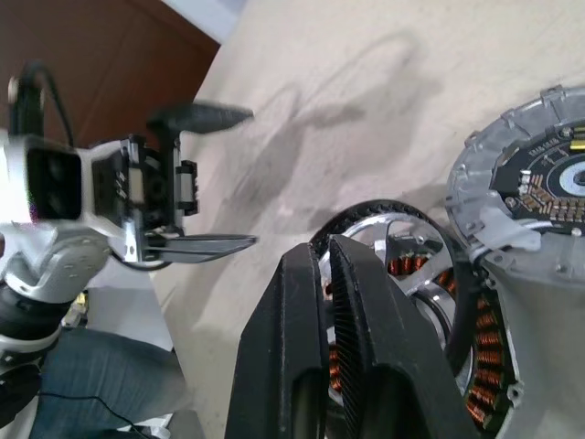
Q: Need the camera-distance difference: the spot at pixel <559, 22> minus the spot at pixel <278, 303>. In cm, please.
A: Estimated 8.7 cm.
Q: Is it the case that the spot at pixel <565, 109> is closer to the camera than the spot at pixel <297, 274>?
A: No.
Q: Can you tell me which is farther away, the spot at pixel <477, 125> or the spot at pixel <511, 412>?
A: The spot at pixel <477, 125> is the farther one.
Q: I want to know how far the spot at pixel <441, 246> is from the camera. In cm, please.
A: Looks like 13.5 cm.
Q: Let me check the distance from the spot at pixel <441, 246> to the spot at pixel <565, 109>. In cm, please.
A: Roughly 6.1 cm.
